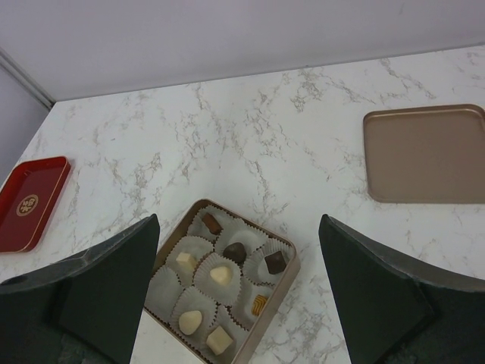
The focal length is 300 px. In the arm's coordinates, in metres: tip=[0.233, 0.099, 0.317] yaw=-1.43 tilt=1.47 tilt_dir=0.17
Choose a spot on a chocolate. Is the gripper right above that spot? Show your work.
Chocolate: at (220, 275)
Spot straight below the gripper: (303, 323)
Offset right in the image ≈ -0.111 m
Offset up in the image ≈ 0.069 m
Image right, in the arm's axes = (cos(yaw), sin(yaw)) = (cos(-1.43), sin(-1.43)) = (0.140, -0.990)
Image up, in the arm's axes = (-sin(yaw), cos(yaw)) = (0.990, 0.140)
Move = offset right × image right + offset up × image up = -0.111 × (0.140, -0.990) + 0.069 × (0.990, 0.140) = (0.053, 0.120) m
New position = tip + move = (0.233, 0.099) + (0.053, 0.120) = (0.286, 0.219) m
Distance to move = √(0.053² + 0.120²) = 0.131 m
Lined up (within 0.02 m)? 0.131 ≥ 0.02, so no
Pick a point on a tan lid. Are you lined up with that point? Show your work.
Tan lid: at (424, 154)
Spot straight below the gripper: (303, 323)
Offset right in the image ≈ 0.227 m
Offset up in the image ≈ 0.238 m
Image right, in the arm's axes = (cos(yaw), sin(yaw)) = (cos(-1.43), sin(-1.43)) = (0.140, -0.990)
Image up, in the arm's axes = (-sin(yaw), cos(yaw)) = (0.990, 0.140)
Move = offset right × image right + offset up × image up = 0.227 × (0.140, -0.990) + 0.238 × (0.990, 0.140) = (0.267, -0.191) m
New position = tip + move = (0.233, 0.099) + (0.267, -0.191) = (0.500, -0.092) m
Distance to move = √(0.267² + (-0.191)²) = 0.328 m
Lined up (within 0.02 m)? 0.328 ≥ 0.02, so no
